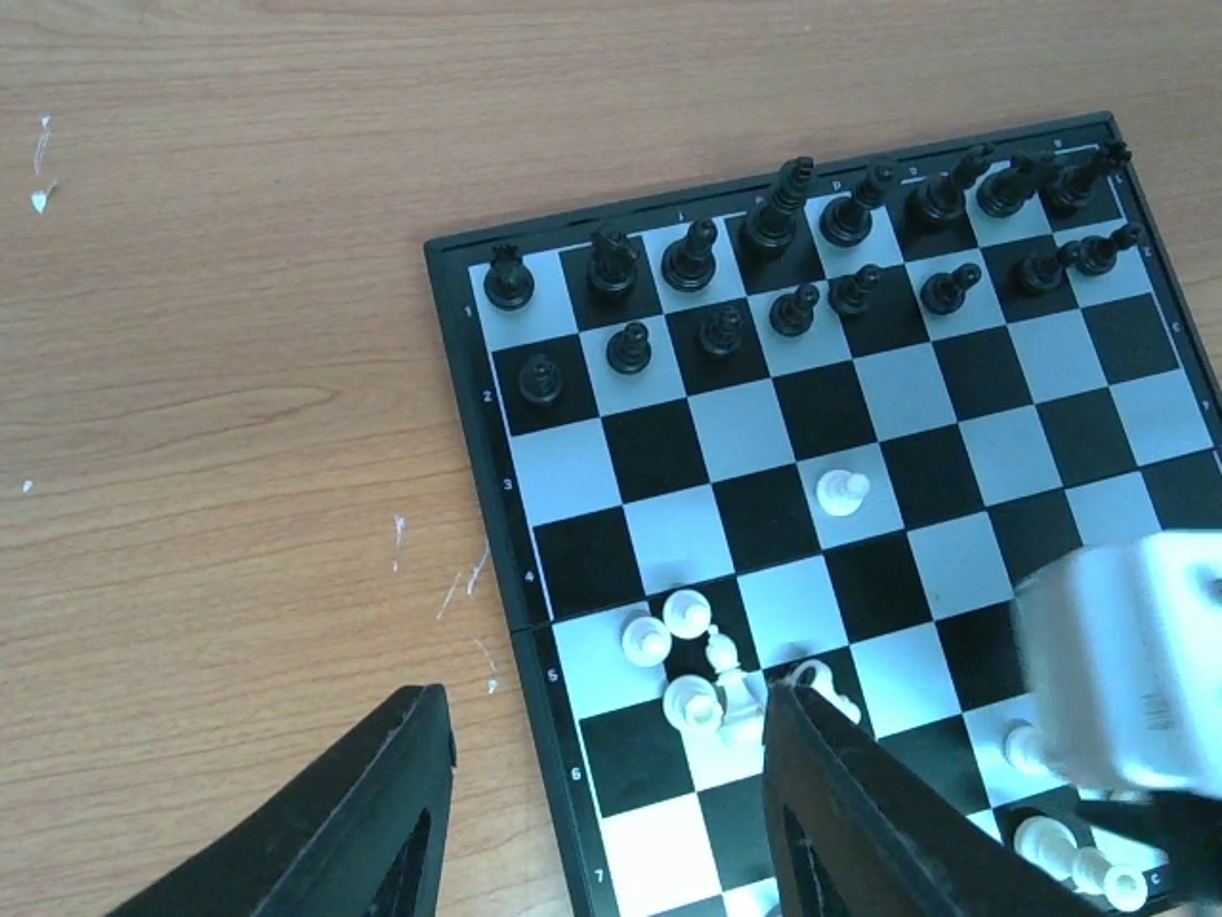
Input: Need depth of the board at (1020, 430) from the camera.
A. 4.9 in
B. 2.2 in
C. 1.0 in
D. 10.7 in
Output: D.
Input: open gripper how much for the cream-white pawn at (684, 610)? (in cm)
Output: 1.6 cm
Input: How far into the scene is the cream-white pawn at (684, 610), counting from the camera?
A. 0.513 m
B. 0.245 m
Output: B.
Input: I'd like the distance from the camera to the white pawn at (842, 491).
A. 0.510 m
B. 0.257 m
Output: B.
